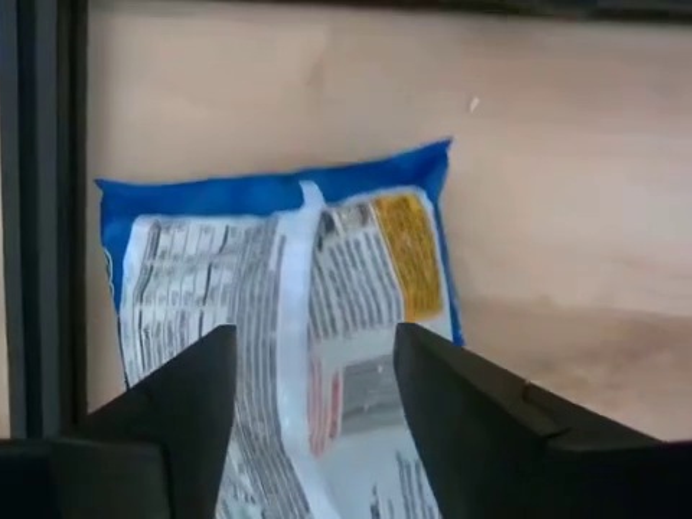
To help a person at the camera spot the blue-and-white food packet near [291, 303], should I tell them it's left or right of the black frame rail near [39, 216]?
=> Right.
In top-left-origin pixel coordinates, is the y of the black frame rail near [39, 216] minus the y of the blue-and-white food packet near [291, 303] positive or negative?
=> Negative.
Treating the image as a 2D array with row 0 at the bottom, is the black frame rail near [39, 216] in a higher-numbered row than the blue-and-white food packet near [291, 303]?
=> Yes.
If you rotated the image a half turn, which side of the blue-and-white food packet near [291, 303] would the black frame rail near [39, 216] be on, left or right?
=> Right.
